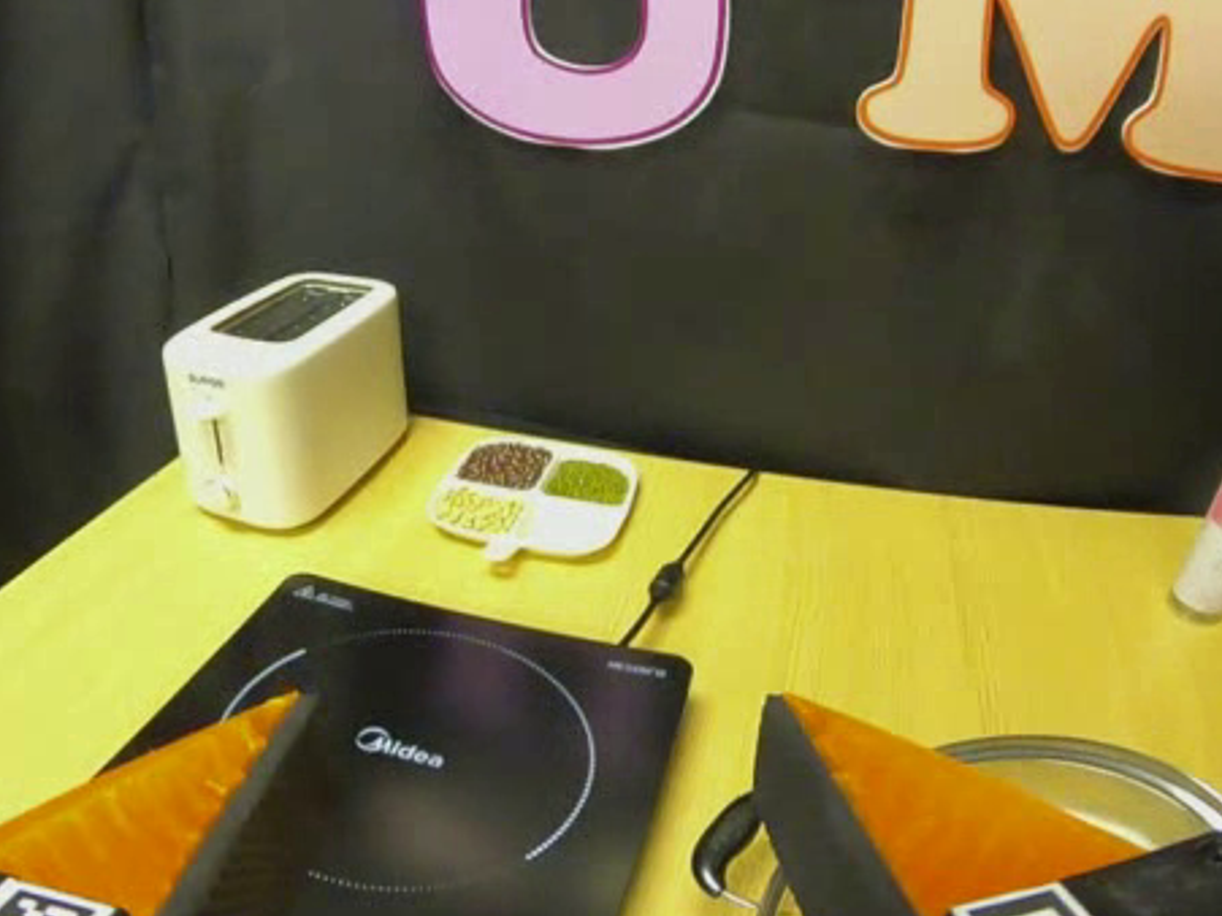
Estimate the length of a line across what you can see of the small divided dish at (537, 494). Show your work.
Physical size ≈ 15.9 cm
Edge pixels: (429, 500), (632, 500)
Size in the image = 632 − 429 = 203 px
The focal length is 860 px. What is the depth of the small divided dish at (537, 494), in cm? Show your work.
Depth = focal length × physical size / size in the image = 860 × 15.9 / 203 = 67.4 cm
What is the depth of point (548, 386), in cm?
74.9
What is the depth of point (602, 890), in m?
0.302
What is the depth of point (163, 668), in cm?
47.2
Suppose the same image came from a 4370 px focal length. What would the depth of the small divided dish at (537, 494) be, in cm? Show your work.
Depth = focal length × physical size / size in the image = 4370 × 15.9 / 203 = 342.3 cm
